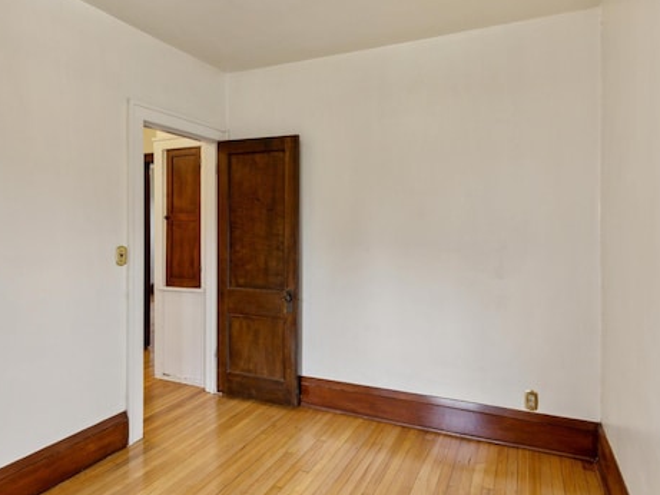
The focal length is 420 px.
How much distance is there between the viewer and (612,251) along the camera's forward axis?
7.23 ft

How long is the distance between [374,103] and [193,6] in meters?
1.36

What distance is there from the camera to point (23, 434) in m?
2.32

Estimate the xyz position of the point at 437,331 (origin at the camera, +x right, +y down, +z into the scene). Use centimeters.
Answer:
(76, 59, 299)

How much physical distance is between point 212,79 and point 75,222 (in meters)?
1.70

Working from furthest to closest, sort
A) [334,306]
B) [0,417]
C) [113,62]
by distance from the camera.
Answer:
1. [334,306]
2. [113,62]
3. [0,417]

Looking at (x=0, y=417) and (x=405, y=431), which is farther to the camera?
(x=405, y=431)

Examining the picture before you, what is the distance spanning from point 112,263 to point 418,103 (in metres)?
2.34

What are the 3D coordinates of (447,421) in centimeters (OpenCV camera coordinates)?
(82, 120, 295)

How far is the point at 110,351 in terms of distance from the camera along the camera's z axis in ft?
9.15

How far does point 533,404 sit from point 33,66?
352 centimetres

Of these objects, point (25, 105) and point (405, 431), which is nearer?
point (25, 105)

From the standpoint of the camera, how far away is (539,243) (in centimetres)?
267

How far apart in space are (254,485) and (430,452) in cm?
110

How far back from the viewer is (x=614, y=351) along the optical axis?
7.08ft

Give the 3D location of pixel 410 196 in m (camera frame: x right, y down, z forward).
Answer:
(0.59, -0.37, 3.04)

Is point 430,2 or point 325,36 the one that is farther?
point 325,36

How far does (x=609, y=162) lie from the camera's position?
2260mm

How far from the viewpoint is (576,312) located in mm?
2584

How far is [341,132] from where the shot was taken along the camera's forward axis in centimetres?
327

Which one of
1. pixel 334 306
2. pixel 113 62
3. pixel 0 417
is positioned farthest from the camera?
pixel 334 306

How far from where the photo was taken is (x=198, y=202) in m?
4.11

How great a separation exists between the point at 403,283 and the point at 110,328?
1.97 metres
